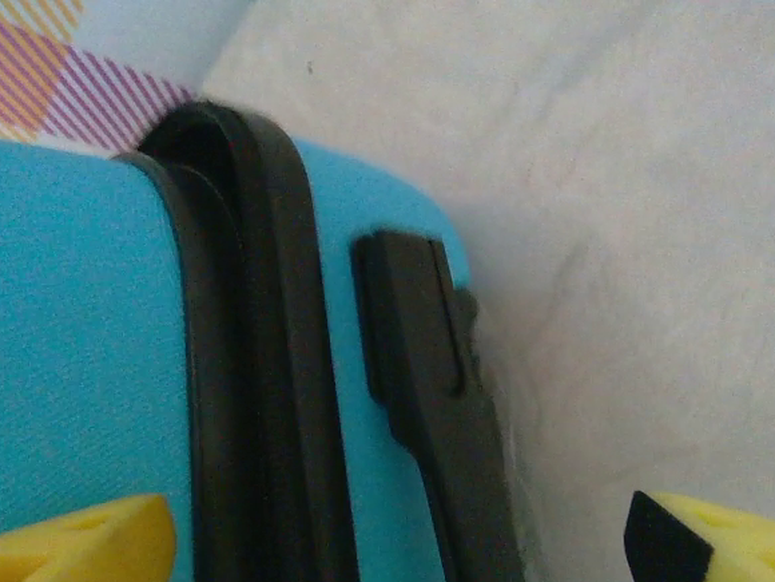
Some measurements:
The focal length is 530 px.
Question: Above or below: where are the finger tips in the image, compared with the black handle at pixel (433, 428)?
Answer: below

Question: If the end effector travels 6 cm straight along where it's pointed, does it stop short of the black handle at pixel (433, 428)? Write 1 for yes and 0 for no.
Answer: 0

